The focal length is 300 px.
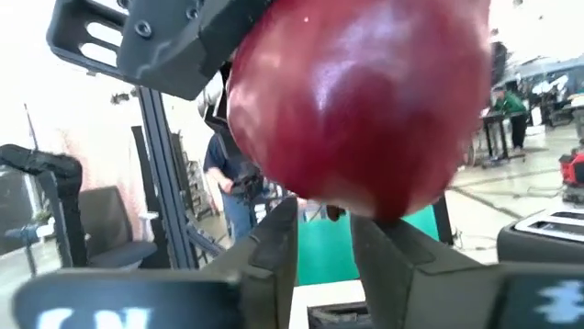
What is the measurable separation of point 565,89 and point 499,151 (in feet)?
4.022

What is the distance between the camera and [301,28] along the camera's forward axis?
6.0 cm

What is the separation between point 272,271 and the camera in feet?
0.194

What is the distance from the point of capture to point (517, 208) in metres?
3.135

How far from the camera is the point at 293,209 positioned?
0.092 m

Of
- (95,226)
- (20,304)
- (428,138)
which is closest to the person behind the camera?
(20,304)

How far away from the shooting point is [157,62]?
100 mm

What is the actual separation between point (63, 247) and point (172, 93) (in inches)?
16.59

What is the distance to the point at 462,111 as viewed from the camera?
0.064 m

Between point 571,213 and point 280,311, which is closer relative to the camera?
point 280,311

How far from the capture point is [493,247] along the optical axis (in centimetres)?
241.8

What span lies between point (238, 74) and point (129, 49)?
0.159 ft

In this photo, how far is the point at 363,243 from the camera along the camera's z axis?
0.091m

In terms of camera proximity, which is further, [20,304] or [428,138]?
[428,138]

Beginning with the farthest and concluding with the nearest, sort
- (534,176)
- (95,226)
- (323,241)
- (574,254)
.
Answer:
(534,176), (95,226), (323,241), (574,254)

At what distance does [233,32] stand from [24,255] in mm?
4018

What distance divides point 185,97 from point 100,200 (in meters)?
3.018

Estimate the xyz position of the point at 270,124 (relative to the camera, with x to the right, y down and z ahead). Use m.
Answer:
(-0.005, -0.009, 0.069)

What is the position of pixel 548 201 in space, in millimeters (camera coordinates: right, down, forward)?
(2688, 390, 3107)

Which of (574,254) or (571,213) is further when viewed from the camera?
(571,213)

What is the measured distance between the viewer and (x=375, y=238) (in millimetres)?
80

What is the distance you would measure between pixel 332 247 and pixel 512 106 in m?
4.616

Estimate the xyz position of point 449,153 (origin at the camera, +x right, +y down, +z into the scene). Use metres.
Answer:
(0.035, -0.003, 0.066)
